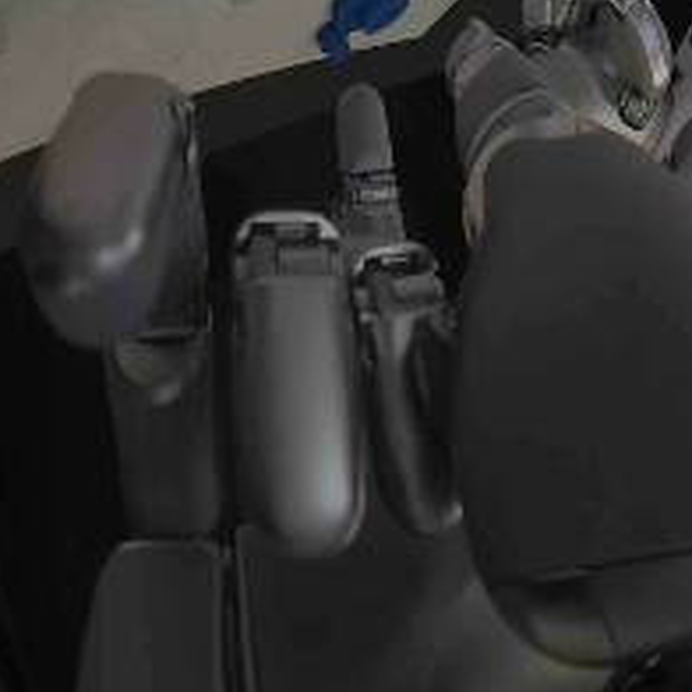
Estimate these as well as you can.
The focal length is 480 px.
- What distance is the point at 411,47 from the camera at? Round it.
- Roughly 43 centimetres.
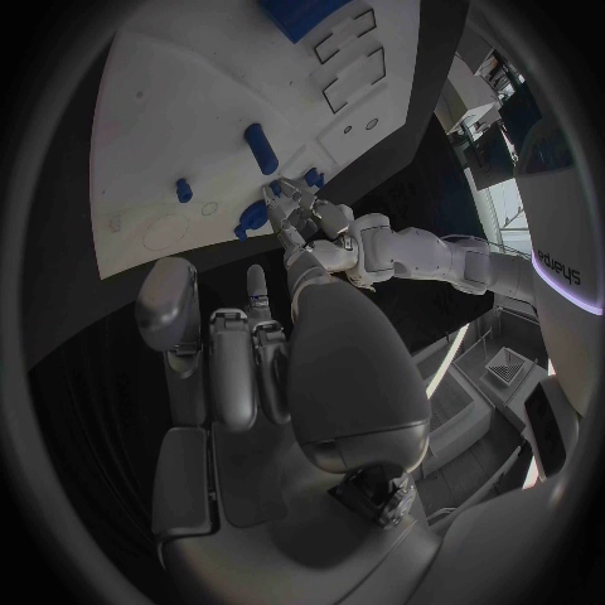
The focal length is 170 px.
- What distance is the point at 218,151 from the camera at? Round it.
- Roughly 11 centimetres.
